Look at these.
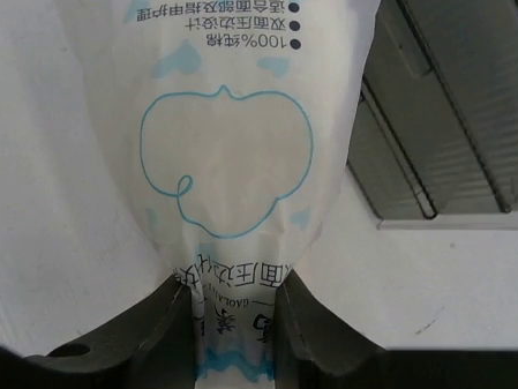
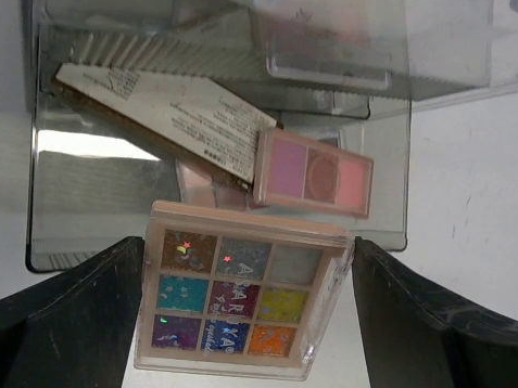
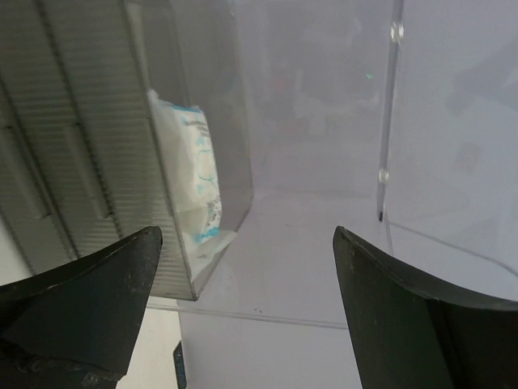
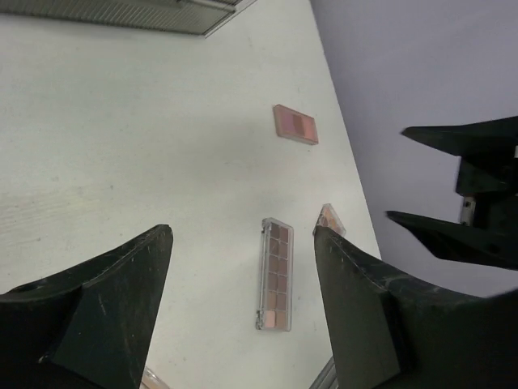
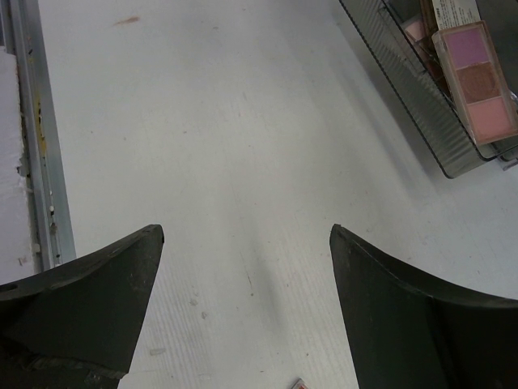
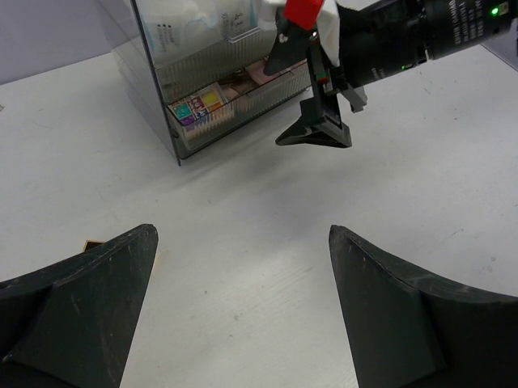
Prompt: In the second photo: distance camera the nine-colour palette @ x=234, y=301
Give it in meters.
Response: 0.156m

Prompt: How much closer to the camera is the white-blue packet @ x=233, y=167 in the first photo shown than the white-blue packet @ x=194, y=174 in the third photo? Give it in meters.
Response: 0.148m

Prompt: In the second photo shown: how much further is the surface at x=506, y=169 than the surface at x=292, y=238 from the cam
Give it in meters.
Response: 0.380m

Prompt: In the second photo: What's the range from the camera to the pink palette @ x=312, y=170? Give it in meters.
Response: 0.283m

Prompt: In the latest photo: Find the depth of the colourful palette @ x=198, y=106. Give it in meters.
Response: 0.375m

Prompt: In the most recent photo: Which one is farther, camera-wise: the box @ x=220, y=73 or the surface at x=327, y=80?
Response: the box @ x=220, y=73

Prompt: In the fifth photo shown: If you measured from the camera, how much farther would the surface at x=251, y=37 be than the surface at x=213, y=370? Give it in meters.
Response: 0.102m

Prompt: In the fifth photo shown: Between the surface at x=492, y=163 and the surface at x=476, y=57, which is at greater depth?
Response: the surface at x=492, y=163

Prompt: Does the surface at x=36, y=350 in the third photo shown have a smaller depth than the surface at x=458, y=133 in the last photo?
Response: yes

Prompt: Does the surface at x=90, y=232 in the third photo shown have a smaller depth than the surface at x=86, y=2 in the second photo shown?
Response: no

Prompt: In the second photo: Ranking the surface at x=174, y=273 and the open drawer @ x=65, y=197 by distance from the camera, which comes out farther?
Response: the open drawer @ x=65, y=197

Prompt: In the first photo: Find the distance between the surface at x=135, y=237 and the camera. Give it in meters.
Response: 0.267m

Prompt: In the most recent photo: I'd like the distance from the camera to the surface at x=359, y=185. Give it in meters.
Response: 0.439m

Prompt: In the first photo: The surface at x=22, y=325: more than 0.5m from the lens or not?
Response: no

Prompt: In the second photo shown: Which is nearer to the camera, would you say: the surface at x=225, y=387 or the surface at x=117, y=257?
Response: the surface at x=117, y=257

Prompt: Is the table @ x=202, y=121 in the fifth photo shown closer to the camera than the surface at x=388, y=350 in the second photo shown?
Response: no

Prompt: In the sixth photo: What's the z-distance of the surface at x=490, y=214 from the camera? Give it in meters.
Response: 0.423m

